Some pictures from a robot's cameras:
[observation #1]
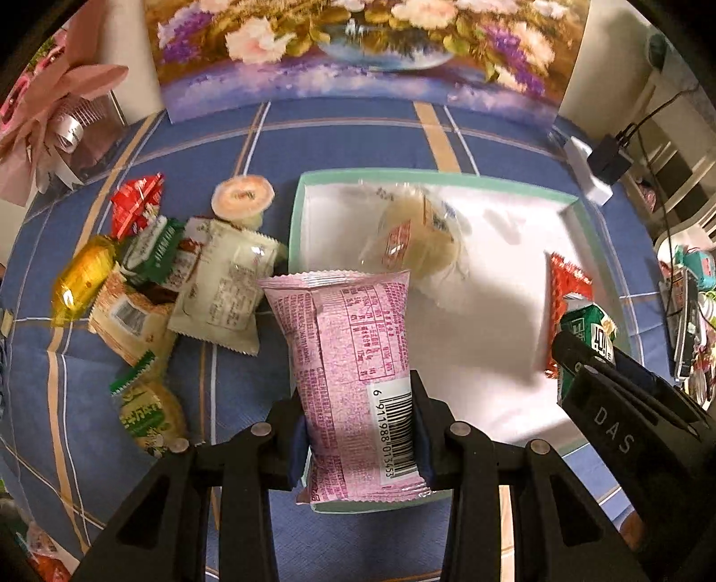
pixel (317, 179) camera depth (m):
0.20
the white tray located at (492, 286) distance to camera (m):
0.20
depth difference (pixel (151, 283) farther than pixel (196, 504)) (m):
0.12
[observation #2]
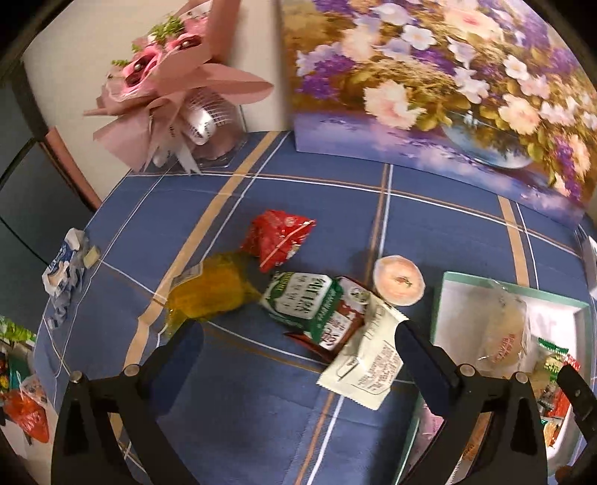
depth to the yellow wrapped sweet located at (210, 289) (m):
0.20
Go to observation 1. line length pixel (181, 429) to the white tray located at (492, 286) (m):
0.25
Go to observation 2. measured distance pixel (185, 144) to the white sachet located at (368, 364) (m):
0.36
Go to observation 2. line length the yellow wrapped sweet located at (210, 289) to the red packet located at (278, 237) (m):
0.08
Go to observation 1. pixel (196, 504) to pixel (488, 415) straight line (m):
0.18
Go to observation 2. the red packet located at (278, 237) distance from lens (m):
0.21
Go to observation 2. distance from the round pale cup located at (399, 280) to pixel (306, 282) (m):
0.08
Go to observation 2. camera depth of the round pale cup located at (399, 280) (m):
0.18
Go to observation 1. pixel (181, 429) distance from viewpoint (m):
0.14
